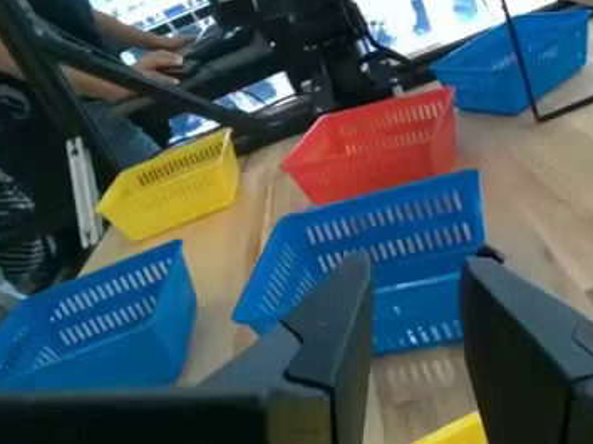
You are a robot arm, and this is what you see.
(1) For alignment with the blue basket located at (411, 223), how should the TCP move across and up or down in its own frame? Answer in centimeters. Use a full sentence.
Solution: The alignment correction needed for the blue basket located at (411, 223) in the end effector's frame is 2 centimeters right and 11 centimeters down.
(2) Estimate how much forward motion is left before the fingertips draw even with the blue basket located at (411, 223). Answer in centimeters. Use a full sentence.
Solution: Depth-wise, along the approach, the blue basket located at (411, 223) lies in front of the fingers by 26 centimeters.
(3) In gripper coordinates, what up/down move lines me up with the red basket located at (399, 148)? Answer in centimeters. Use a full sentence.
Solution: The up/down offset of the red basket located at (399, 148) from the tool axis, in gripper coordinates, is 8 centimeters down.
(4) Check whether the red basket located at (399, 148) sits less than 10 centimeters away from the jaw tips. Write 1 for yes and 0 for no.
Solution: 0
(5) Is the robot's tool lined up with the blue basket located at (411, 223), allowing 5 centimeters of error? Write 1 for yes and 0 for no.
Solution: 0
